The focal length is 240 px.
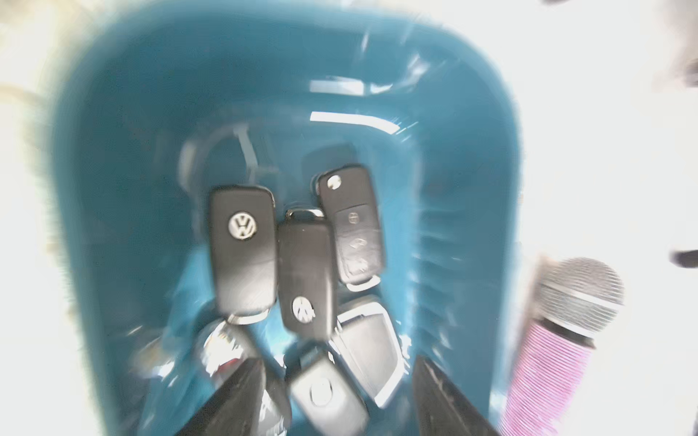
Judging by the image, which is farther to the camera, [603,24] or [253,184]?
[603,24]

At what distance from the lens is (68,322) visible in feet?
0.390

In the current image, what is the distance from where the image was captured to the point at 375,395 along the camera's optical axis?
156 mm

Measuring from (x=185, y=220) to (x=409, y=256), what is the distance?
0.131m

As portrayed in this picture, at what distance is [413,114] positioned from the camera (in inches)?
5.39

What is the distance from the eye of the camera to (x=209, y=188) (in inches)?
4.81

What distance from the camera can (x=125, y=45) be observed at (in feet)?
0.227

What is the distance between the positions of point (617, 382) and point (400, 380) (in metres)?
0.305

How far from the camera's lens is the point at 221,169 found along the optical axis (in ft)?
0.400

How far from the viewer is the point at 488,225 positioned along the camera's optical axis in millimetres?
129

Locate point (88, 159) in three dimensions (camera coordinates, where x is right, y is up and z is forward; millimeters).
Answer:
(-75, 19, 73)

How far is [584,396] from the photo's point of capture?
0.855 ft

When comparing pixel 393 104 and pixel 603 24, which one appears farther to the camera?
pixel 603 24

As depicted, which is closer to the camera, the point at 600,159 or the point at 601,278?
the point at 601,278

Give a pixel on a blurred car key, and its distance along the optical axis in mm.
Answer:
(324, 392), 144 mm

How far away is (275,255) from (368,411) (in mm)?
121

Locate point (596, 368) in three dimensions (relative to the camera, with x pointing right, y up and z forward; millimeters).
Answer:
(273, -140, 258)

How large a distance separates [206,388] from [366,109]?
0.171 meters
